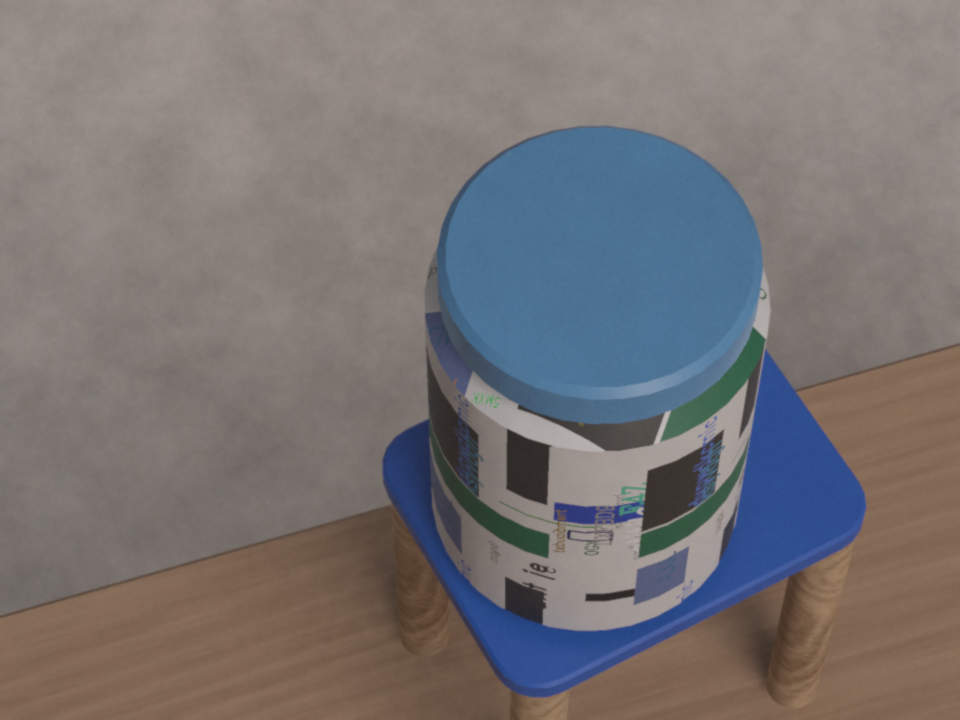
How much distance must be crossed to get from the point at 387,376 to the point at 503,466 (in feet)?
3.11

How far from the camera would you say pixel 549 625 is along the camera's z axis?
0.70m

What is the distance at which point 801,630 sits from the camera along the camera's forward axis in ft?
2.52

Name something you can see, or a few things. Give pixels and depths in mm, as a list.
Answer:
- jar (592, 374): 602 mm

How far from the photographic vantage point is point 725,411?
2.046 ft

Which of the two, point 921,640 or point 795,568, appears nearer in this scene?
point 795,568

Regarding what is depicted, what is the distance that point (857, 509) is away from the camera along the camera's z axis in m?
0.72

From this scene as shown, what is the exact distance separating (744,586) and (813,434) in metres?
0.05

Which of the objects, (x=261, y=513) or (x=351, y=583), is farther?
(x=261, y=513)

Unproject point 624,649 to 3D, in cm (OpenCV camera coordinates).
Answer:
(3.7, 7.5, 70.1)

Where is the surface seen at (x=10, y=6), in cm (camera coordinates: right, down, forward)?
(-29.8, -22.5, 172.1)

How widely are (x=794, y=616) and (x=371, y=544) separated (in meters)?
0.15

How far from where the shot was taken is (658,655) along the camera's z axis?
0.82m

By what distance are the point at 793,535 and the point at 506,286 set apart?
0.472 feet

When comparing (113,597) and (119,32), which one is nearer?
(113,597)

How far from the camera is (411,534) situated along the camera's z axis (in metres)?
0.72

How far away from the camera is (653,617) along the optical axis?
70.5cm

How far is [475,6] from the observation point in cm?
172.0
